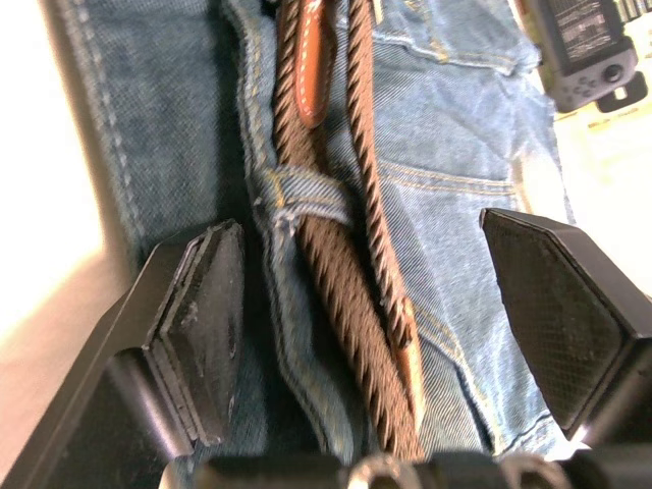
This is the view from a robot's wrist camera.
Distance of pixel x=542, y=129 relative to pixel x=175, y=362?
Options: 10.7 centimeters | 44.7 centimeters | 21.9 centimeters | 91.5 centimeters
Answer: 44.7 centimeters
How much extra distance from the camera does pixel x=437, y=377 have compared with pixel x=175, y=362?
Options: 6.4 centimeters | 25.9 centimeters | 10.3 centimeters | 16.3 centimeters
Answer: 10.3 centimeters
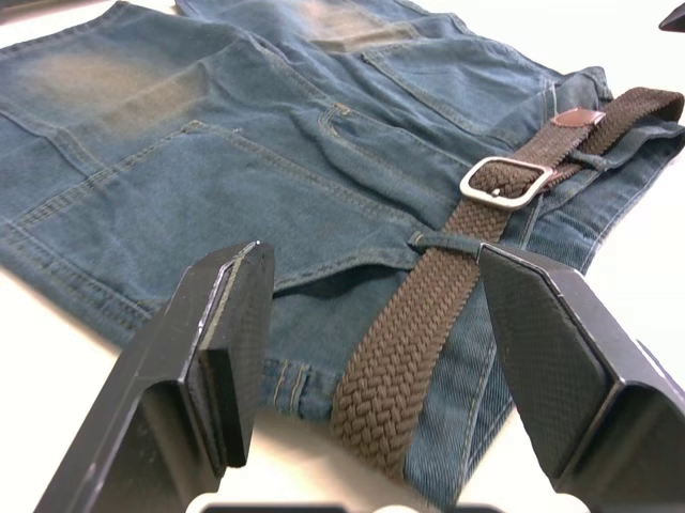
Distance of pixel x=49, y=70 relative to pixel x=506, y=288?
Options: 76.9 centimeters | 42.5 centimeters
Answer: 42.5 centimeters
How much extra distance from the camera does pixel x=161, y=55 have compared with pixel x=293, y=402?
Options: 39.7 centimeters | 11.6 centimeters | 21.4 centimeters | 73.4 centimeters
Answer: 21.4 centimeters
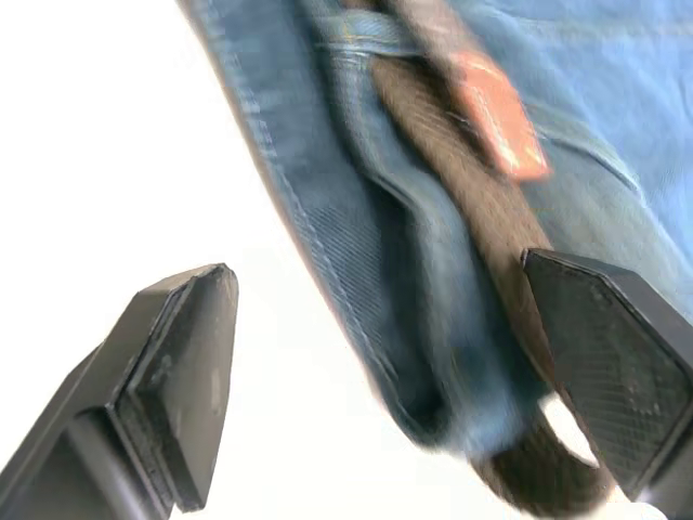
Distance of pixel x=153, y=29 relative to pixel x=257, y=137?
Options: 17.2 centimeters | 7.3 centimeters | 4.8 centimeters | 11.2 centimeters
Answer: 4.8 centimeters
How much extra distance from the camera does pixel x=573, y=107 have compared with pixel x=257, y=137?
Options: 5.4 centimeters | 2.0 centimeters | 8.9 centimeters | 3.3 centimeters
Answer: 2.0 centimeters
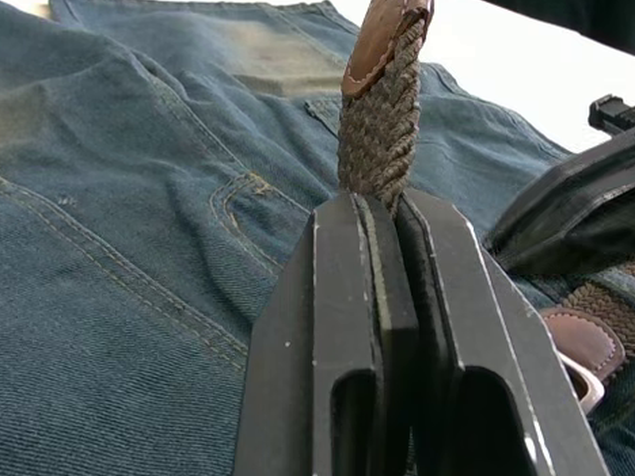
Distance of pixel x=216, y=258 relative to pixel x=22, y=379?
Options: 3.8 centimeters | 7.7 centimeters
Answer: 7.7 centimeters
